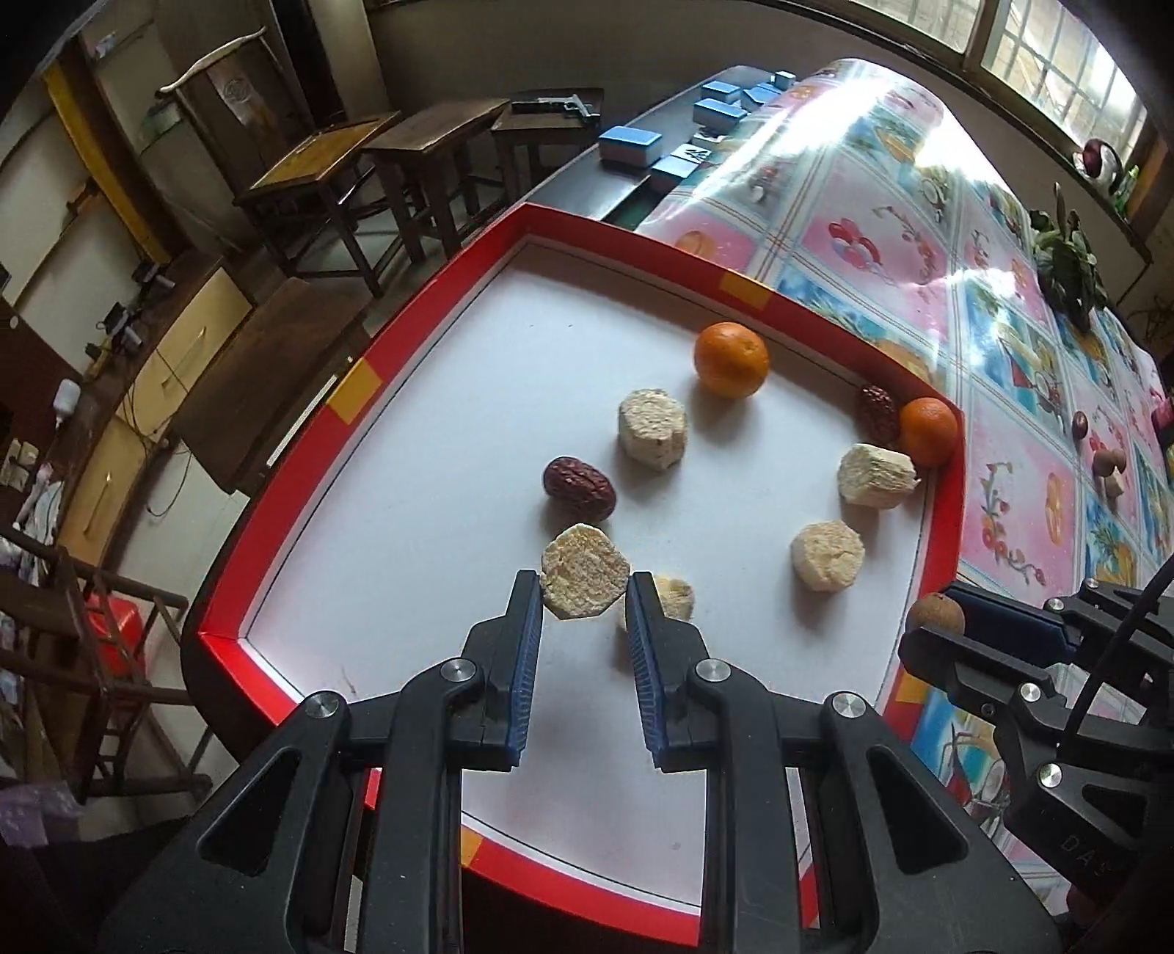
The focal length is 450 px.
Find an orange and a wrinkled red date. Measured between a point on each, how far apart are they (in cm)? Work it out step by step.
Orange: at (731, 359), depth ≈ 17.0 cm
Wrinkled red date: at (572, 481), depth ≈ 15.8 cm
Gap across the image ≈ 8.0 cm
Depth gap = 17.0 - 15.8 = 1.2 cm
Total distance = sqrt(gap across the image^2 + depth gap^2) = sqrt(8.0^2 + 1.2^2) = 8.1 cm
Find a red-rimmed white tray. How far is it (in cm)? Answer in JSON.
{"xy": [397, 521], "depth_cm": 17.2}
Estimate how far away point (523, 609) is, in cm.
10.2
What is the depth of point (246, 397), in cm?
57.1
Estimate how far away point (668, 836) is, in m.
0.129
